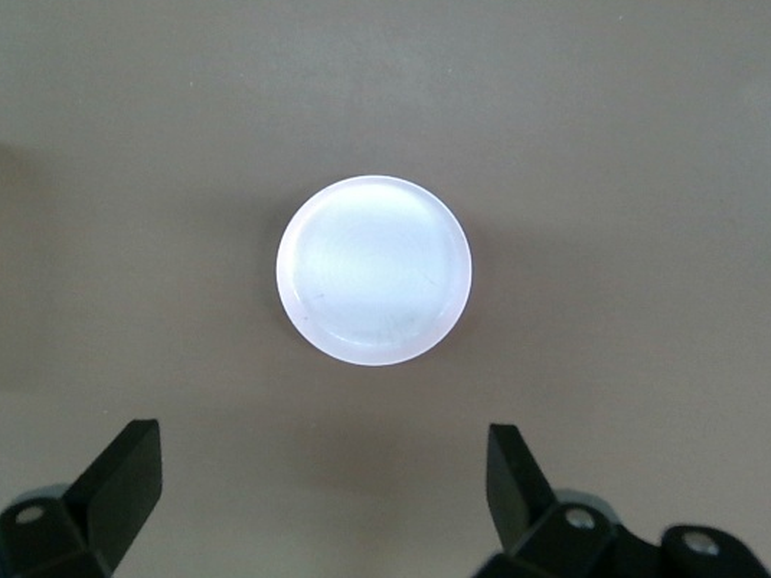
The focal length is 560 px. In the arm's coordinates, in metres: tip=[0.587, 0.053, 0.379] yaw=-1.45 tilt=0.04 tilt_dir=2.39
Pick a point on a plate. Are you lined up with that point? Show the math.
Plate: at (372, 267)
Where the gripper would land: (363, 239)
Offset right in the picture ≈ 0.008 m
Offset up in the picture ≈ -0.027 m
Picture right, in the arm's axes = (cos(yaw), sin(yaw)) = (cos(-1.45), sin(-1.45)) = (0.121, -0.993)
Picture up, in the arm's axes = (-sin(yaw), cos(yaw)) = (0.993, 0.121)
Move = offset right × picture right + offset up × picture up = 0.008 × (0.121, -0.993) + (-0.027) × (0.993, 0.121) = (-0.026, -0.011) m
Goal = tip + move = (0.587, 0.053) + (-0.026, -0.011) = (0.561, 0.042) m
Length of the move = √((-0.026)² + (-0.011)²) = 0.028 m
Lined up (within 0.02 m)? 0.028 ≥ 0.02, so no
